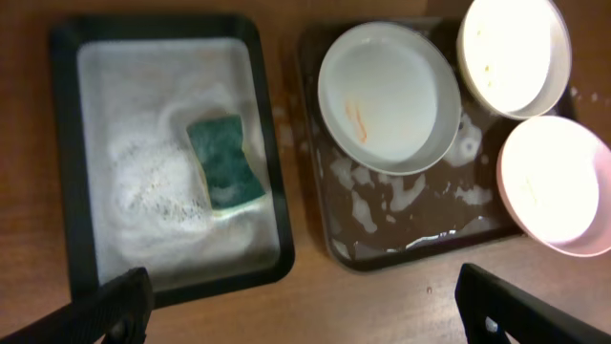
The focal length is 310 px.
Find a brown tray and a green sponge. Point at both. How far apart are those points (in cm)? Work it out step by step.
Brown tray: pixel (442, 225), depth ≈ 38.1 cm
Green sponge: pixel (215, 134), depth ≈ 29.9 cm
Difference in the image plane ≈ 27.5 cm
Depth difference = 38.1 - 29.9 = 8.2 cm
Straight-line distance = sqrt(difference in the image plane^2 + depth difference^2) = sqrt(27.5^2 + 8.2^2) = 28.7 cm
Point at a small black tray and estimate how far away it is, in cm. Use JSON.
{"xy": [83, 30], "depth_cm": 29.0}
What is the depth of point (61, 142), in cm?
26.6
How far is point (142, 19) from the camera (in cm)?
29.5
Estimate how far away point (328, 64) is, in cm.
36.1
